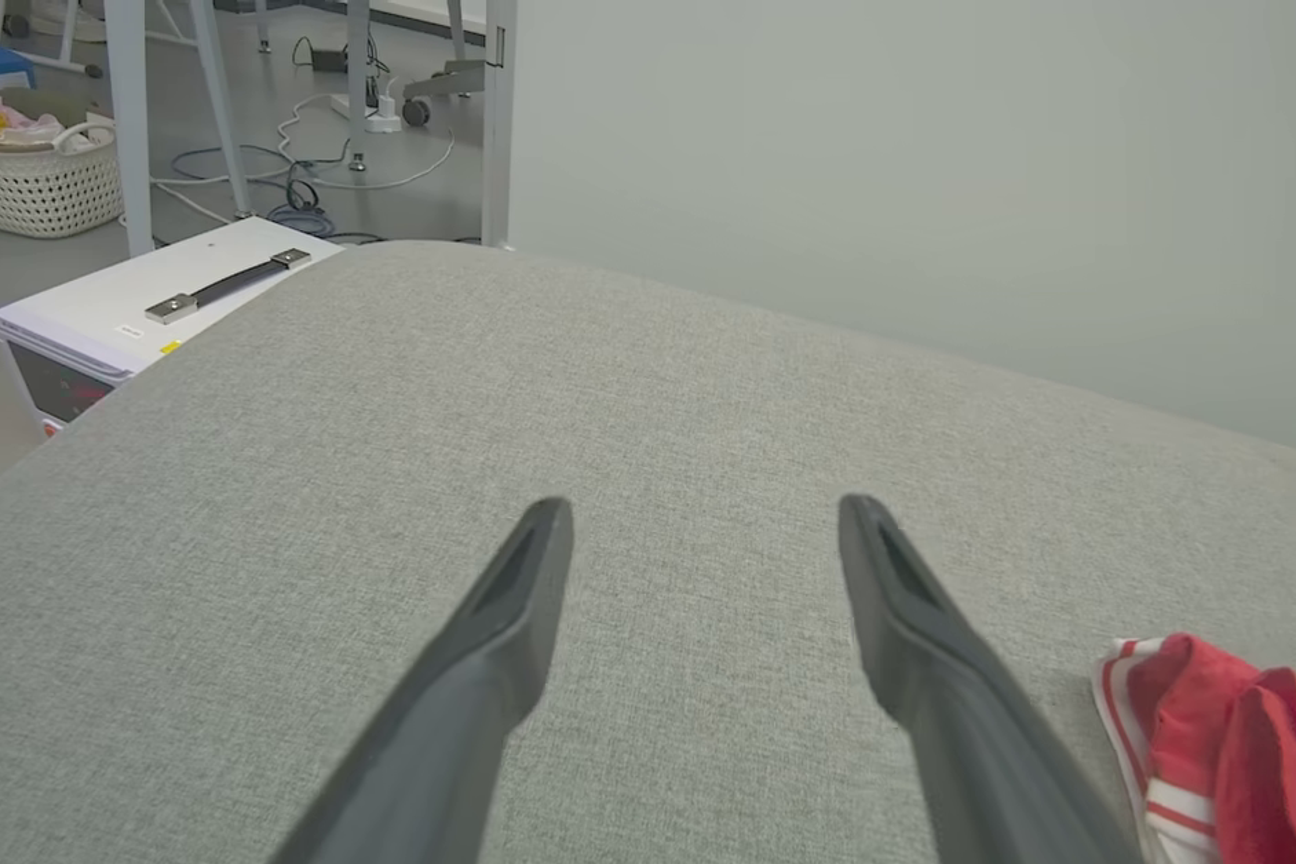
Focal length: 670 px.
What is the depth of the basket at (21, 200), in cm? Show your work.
Physical size ≈ 13.4 cm
Endpoints: (12, 149), (28, 236)
Apparent size = √((28 − 12)² + (236 − 149)²) = 88 px
Distance from the camera = focal length × physical size / apparent size = 670 × 13.4 / 88 = 102.0 cm
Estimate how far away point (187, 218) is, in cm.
118.2
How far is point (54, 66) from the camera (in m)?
1.642
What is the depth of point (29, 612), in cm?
22.0
